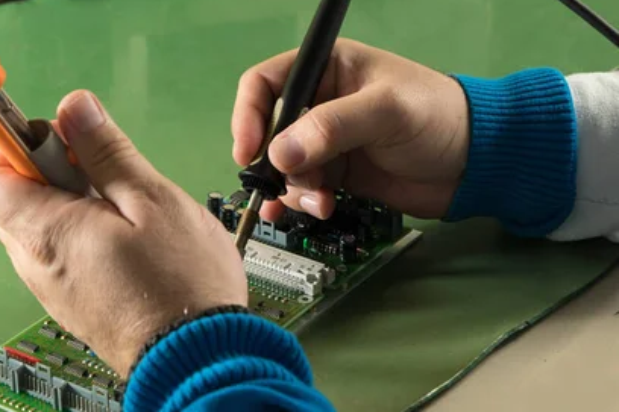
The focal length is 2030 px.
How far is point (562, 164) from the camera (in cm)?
104.3
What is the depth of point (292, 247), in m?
1.027
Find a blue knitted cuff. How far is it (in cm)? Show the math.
Location: (519, 152)
Edges: (515, 234), (525, 70)
Span in the image = √((525 - 515)² + (234 - 70)²) = 164 px
Real span ≈ 8.5 cm
Depth = focal length · real span / span in the image = 2030 · 8.5 / 164 = 105.2 cm
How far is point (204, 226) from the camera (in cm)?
89.0
